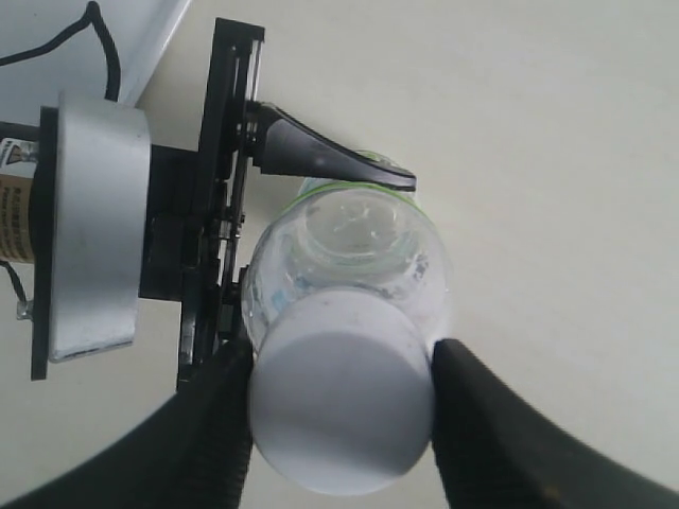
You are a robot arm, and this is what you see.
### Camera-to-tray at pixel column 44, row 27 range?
approximately 35.0cm

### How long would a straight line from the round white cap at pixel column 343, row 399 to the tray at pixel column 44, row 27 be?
approximately 35.7cm

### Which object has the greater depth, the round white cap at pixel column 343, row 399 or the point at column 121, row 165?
the point at column 121, row 165

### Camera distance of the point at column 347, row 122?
approximately 33.7cm

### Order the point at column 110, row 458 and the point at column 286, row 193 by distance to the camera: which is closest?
the point at column 110, row 458

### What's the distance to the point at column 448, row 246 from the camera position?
approximately 33.3cm

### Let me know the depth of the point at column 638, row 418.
approximately 32.6cm

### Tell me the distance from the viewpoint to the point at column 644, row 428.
approximately 32.6cm

